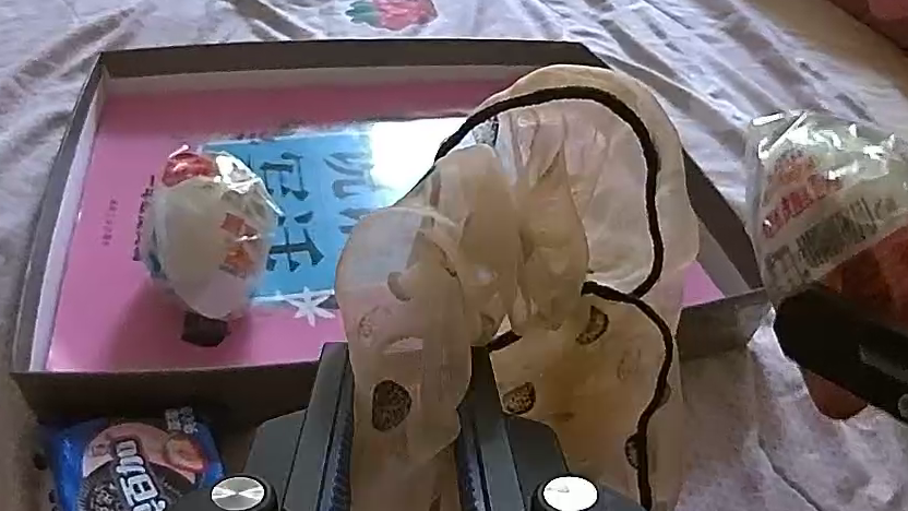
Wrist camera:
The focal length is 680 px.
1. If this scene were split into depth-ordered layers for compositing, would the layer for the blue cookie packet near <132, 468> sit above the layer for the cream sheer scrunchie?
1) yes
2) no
2)
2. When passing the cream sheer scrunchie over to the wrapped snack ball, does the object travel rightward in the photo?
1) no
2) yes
1)
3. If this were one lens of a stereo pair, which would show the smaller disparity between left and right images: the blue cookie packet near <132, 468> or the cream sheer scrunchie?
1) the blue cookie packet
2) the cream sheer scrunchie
1)
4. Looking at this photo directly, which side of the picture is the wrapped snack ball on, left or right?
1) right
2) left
2)
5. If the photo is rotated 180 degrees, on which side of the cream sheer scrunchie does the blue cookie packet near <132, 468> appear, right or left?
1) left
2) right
2)
